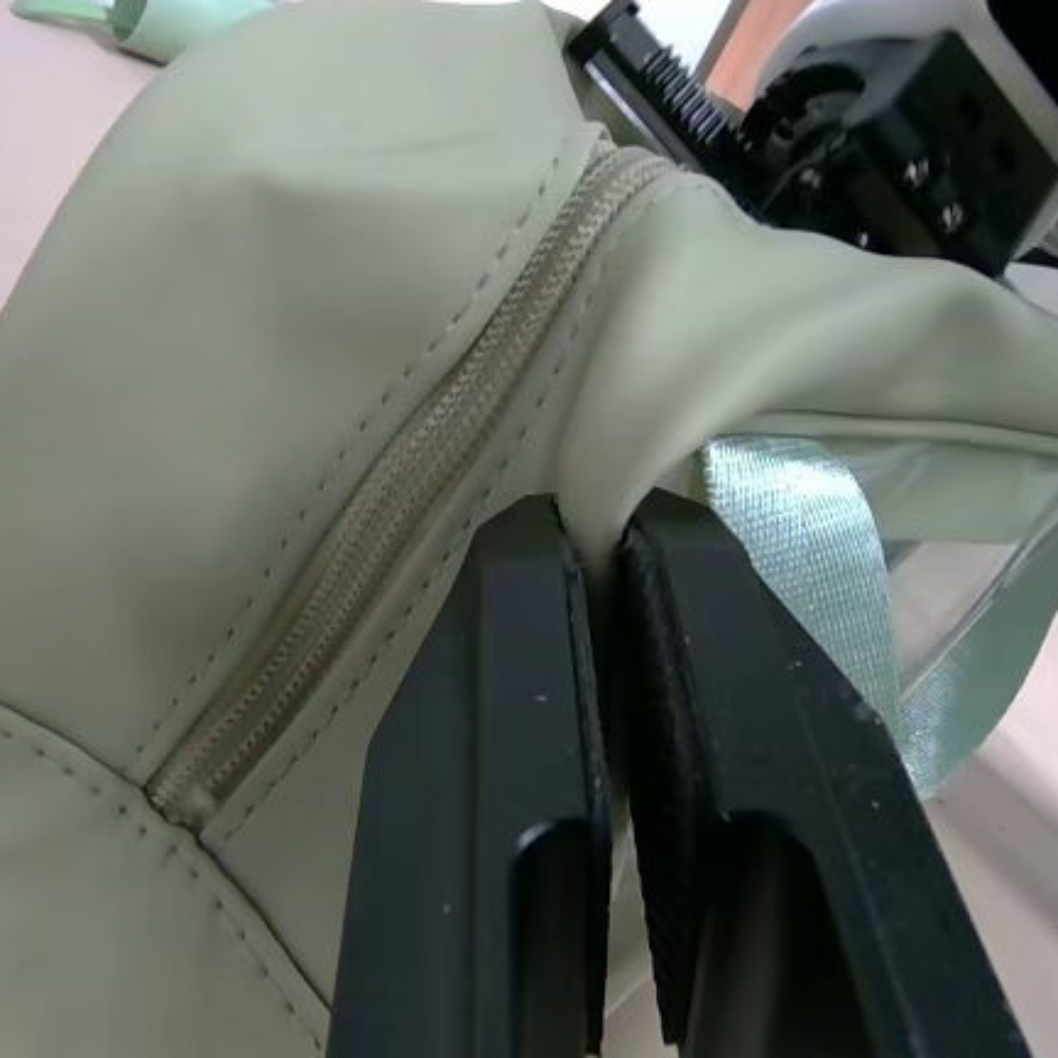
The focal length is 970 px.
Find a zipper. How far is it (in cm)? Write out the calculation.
Position in the image: (432, 451)
Endpoints: (176, 818), (640, 151)
Span in the image = sqrt((640 - 176)**2 + (818 - 151)**2) = 813 px
Actual span ~ 9.5 cm
Depth = focal length * actual span / span in the image = 970 * 9.5 / 813 = 11.3 cm
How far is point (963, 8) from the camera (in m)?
0.158
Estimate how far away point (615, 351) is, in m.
0.099
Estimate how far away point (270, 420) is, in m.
0.110
